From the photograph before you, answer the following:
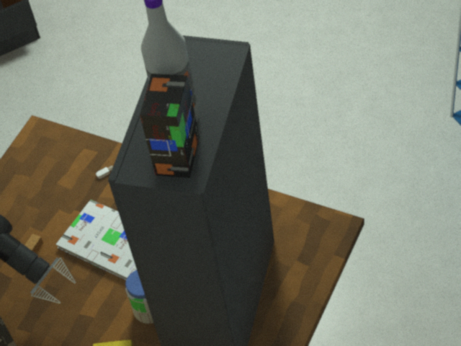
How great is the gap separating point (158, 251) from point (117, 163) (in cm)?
21.7

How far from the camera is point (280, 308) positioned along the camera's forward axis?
8.031 feet

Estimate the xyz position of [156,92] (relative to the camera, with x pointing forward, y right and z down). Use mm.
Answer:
(1751, -122, -133)

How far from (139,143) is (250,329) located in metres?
0.679

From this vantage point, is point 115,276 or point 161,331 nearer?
point 161,331

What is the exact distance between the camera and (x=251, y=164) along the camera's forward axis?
218.5 cm

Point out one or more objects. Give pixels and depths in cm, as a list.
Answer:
- book (99, 240): 259.7 cm

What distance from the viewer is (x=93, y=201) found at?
2672 millimetres

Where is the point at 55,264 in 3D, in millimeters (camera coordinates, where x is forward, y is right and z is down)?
(2432, -403, 209)

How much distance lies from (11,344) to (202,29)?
1.947 m

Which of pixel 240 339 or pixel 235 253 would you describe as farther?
pixel 240 339

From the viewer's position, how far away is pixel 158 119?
1726 mm

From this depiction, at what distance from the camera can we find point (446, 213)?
343.8 cm

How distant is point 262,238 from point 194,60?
55.3 centimetres

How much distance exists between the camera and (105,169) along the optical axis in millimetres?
2738

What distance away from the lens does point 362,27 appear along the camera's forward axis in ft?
13.081

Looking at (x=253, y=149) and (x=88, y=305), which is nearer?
(x=253, y=149)

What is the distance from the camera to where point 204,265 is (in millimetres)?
2008
